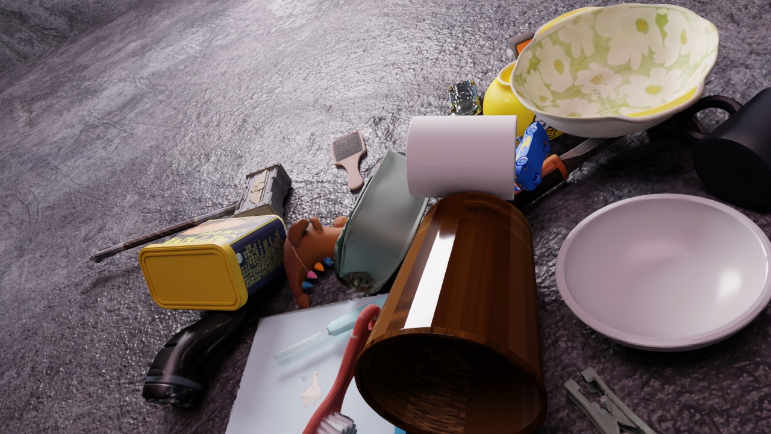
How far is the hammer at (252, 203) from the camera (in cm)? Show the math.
Opposite edges: (90, 260), (291, 185)
Physical span across the view ~ 30.1 cm
Span in the image = sqrt((291 - 90)**2 + (260 - 185)**2) = 215 px
Focal length ~ 550 px
Depth = focal length * physical span / span in the image = 550 * 30.1 / 215 = 77.0 cm
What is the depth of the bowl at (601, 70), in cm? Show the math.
Opposite edges: (511, 71), (711, 70)
Physical span across the view ~ 20.1 cm
Span in the image = sqrt((711 - 511)**2 + (71 - 70)**2) = 200 px
Depth = focal length * physical span / span in the image = 550 * 20.1 / 200 = 55.3 cm
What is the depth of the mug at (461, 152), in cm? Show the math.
Opposite edges: (405, 159), (515, 159)
Physical span across the view ~ 10.1 cm
Span in the image = 515 - 405 = 110 px
Depth = focal length * physical span / span in the image = 550 * 10.1 / 110 = 50.5 cm
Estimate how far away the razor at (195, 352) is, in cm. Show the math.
Opposite edges: (145, 400), (248, 305)
Physical span across the view ~ 14.6 cm
Span in the image = sqrt((248 - 145)**2 + (400 - 305)**2) = 140 px
Depth = focal length * physical span / span in the image = 550 * 14.6 / 140 = 57.4 cm
